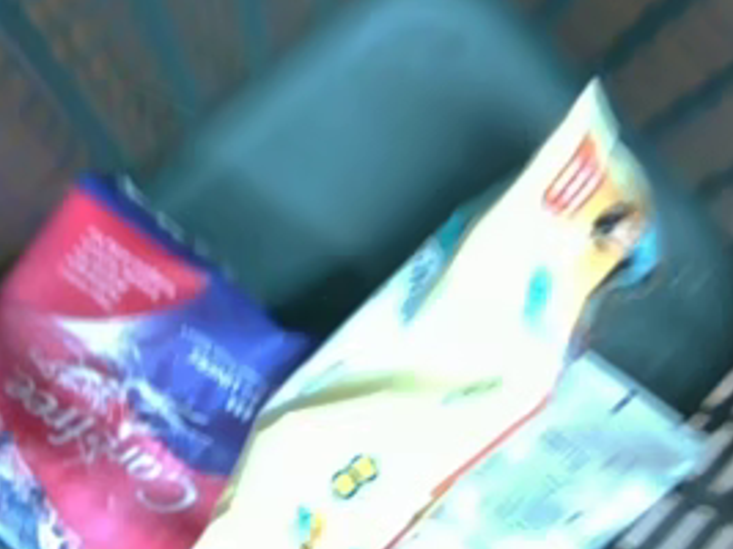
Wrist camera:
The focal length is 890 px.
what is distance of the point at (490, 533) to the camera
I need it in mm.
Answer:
That's 339 millimeters.
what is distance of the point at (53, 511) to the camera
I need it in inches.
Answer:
Roughly 12.8 inches from the viewpoint.
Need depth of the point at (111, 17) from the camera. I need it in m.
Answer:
It's about 0.246 meters away.
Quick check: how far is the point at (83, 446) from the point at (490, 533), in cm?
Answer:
About 15.2 centimeters.
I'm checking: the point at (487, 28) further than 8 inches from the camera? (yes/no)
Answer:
Yes
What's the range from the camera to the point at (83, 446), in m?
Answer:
Maybe 0.324 meters.
